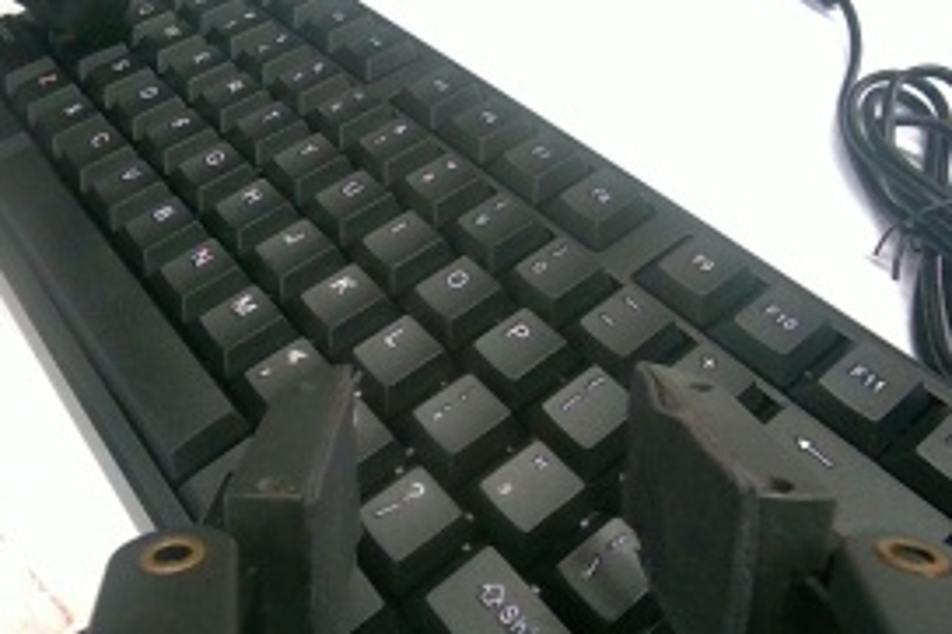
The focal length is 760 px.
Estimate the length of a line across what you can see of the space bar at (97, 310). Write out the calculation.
Actual size ≈ 1.7 cm
Edge pixels: (70, 331), (135, 284)
Size in the image = √((135 − 70)² + (331 − 284)²) = 80 px
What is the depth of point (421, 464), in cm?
13.9
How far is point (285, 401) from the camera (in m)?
0.092
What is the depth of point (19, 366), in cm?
17.8
